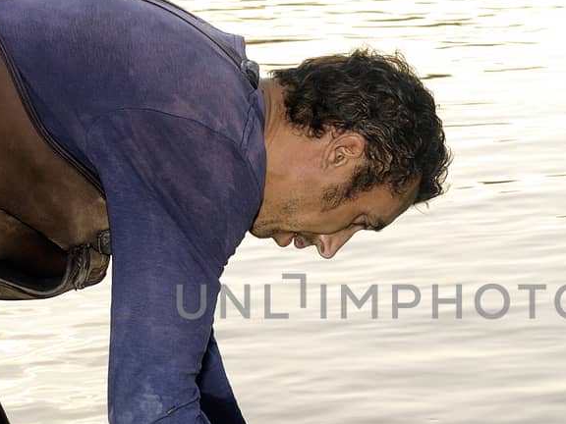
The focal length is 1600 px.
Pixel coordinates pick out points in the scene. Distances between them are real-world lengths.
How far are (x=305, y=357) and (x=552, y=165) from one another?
306 cm

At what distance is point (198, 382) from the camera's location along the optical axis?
3.98 meters

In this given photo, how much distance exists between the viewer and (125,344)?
9.94 feet

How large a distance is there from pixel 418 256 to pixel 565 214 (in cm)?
93

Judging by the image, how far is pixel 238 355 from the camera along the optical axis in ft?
21.6

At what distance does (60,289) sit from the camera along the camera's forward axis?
11.8 ft

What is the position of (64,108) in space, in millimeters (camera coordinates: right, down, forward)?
(-429, -203, 3217)

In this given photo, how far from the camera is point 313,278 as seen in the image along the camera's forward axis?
24.8 ft

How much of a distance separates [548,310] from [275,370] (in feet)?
4.25

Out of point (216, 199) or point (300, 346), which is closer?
point (216, 199)

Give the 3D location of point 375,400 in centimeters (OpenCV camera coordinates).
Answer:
(35, 72, 610)

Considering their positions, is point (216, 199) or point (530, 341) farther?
point (530, 341)

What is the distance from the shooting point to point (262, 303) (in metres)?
7.21

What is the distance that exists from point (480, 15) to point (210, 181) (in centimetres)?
1090

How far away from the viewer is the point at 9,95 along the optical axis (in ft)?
10.8

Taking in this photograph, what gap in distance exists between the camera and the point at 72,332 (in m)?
6.99

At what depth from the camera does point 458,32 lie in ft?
42.5

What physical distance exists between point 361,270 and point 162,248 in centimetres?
469

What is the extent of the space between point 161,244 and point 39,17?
0.57m

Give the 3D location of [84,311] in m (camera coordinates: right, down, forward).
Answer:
(-0.88, 0.45, 7.24)
